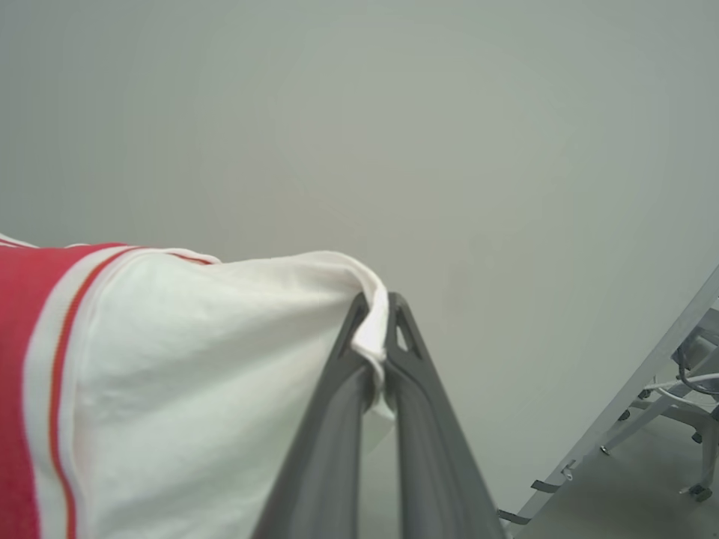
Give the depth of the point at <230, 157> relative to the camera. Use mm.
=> 445 millimetres, roughly.
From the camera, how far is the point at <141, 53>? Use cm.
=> 40.8 centimetres.
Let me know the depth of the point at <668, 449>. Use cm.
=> Approximately 146.0 centimetres.
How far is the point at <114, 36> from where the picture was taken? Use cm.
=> Roughly 40.4 centimetres.
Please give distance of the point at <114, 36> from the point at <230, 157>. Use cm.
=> I'd say 18.0 centimetres.
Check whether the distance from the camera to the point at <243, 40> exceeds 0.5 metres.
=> No.
